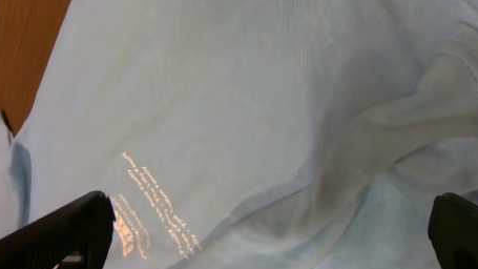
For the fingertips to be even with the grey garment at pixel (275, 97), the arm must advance 11 centimetres.
